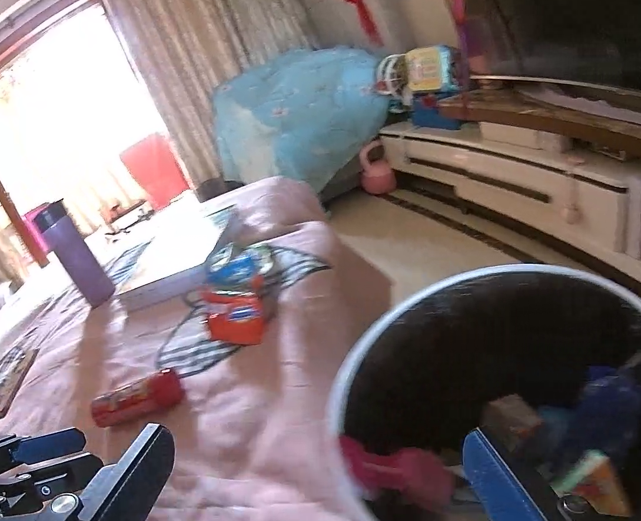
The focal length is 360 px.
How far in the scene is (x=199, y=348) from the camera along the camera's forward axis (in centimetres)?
29.7

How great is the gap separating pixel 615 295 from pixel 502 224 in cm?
103.6

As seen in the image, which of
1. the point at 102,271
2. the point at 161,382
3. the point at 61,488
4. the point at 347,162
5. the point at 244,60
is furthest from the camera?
the point at 244,60

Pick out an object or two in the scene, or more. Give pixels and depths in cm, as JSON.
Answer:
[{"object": "orange packet", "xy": [238, 321], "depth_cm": 28.1}, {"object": "red snack tube", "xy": [138, 397], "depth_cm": 24.0}, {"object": "purple bottle", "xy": [76, 256], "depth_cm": 46.5}, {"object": "white-rimmed bin", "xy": [514, 269], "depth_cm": 20.7}]

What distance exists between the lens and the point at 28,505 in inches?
5.06

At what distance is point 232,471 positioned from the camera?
177 mm

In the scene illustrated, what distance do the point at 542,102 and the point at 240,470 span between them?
1.137m

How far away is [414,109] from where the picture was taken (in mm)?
1329

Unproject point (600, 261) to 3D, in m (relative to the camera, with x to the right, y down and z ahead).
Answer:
(0.722, -0.035, 0.735)

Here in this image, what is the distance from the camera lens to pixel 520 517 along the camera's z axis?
0.058m

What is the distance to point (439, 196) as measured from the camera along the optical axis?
4.441 feet

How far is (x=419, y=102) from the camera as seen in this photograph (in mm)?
1278

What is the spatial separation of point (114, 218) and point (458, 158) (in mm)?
3024

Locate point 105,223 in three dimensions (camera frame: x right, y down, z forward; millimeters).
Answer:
(-2000, -426, 2982)

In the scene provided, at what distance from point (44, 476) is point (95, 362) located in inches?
8.94

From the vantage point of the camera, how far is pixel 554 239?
88.3 cm

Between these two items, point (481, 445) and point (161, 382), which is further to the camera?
point (161, 382)

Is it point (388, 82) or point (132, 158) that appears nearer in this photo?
point (388, 82)
